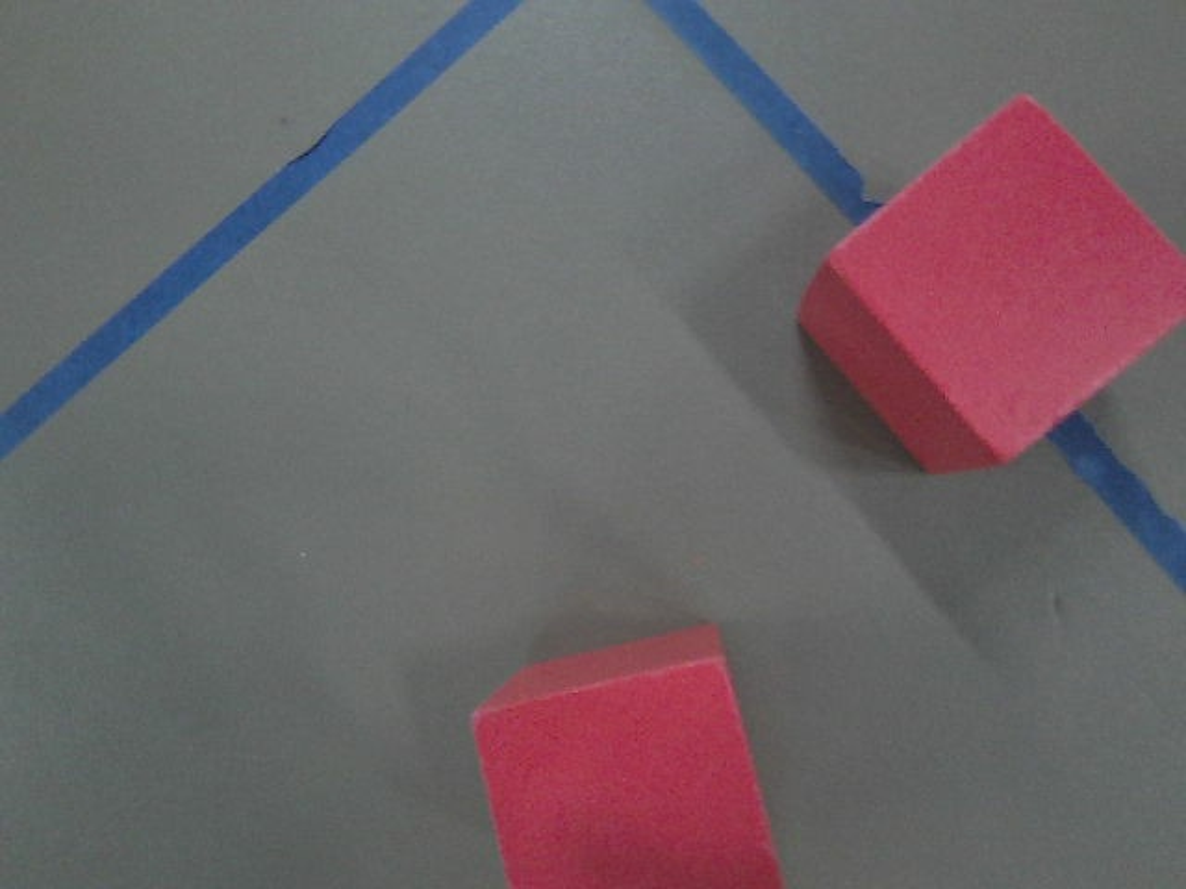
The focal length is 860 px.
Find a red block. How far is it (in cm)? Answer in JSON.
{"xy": [1007, 286], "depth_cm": 15.2}
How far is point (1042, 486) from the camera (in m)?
0.197
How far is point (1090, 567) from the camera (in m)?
0.195
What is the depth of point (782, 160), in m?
0.210
